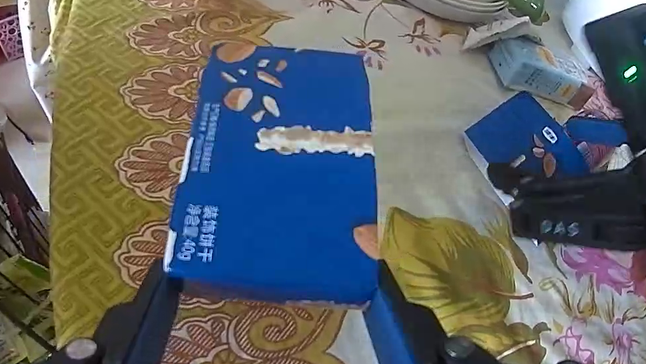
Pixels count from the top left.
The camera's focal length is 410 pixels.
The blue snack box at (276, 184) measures 5.6 centimeters across.
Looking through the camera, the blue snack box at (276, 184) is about 11.5 centimeters away.
